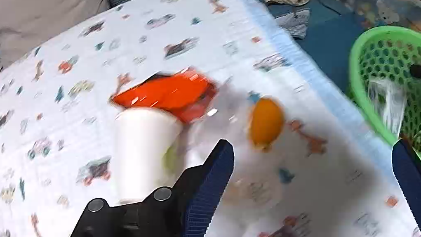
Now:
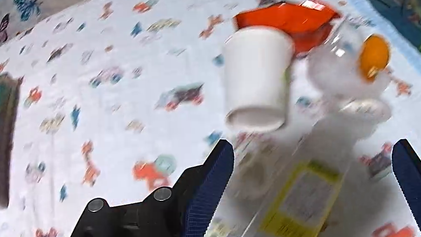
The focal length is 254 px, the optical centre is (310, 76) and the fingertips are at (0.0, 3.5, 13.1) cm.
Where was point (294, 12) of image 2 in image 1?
[170, 85]
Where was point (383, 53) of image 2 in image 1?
[274, 119]
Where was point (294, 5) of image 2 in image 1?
[170, 78]
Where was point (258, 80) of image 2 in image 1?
[136, 171]
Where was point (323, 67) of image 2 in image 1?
[212, 137]
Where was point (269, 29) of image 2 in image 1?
[147, 110]
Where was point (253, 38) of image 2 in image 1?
[133, 121]
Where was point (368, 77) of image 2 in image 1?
[257, 150]
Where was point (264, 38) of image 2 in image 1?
[142, 121]
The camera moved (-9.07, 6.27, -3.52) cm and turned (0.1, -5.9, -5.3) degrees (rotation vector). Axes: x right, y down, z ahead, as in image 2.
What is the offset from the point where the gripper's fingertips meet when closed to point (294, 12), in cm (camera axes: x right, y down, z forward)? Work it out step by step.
Same point in image 1: (170, 85)
Lens distortion: too large to triangulate
Estimated depth ~ 24.6 cm
Right of the camera ~ -1.7 cm
Down from the camera ~ -6.4 cm
From the fingertips = (right, down, depth) - fingertips = (-1.7, -6.4, 24.6) - (0.0, 3.5, 13.1) = (-1.7, -9.9, 11.5) cm
If I closed now, would that point be between the fingertips? no
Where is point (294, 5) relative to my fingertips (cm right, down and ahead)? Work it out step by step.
Same point in image 1: (170, 78)
Lens distortion: too large to triangulate
Estimated depth ~ 24.3 cm
Right of the camera = (x - centre x) * depth / focal length = (294 - 310) * 24.3 / 254 = -1.5 cm
Down from the camera = (y - centre y) * depth / focal length = (5 - 76) * 24.3 / 254 = -6.8 cm
From the fingertips = (right, down, depth) - fingertips = (-1.5, -6.8, 24.3) - (0.0, 3.5, 13.1) = (-1.5, -10.3, 11.2) cm
If I closed now, would that point be between the fingertips? no
